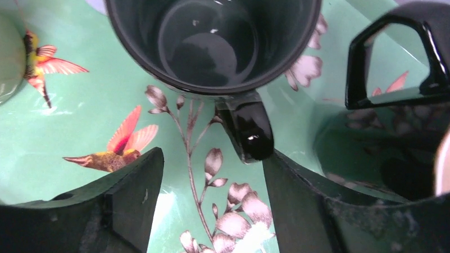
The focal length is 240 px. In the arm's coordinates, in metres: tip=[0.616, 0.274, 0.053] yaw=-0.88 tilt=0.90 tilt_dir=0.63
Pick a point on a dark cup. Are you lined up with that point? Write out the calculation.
Dark cup: pixel (216, 37)
Going straight down, the gripper lands at: (210, 147)
Offset right in the picture ≈ 0.005 m
Offset up in the picture ≈ 0.084 m
Picture right, in the arm's axes = (cos(yaw), sin(yaw)) = (cos(-0.88), sin(-0.88)) = (0.637, -0.771)
Picture up, in the arm's axes = (-sin(yaw), cos(yaw)) = (0.771, 0.637)
Move = offset right * picture right + offset up * picture up = 0.005 * (0.637, -0.771) + 0.084 * (0.771, 0.637) = (0.068, 0.050) m
Goal = tip + move = (0.616, 0.274) + (0.068, 0.050) = (0.684, 0.324) m
Distance to move = sqrt(0.068^2 + 0.050^2) = 0.084 m
Lined up (within 0.02 m)? 0.084 >= 0.02, so no
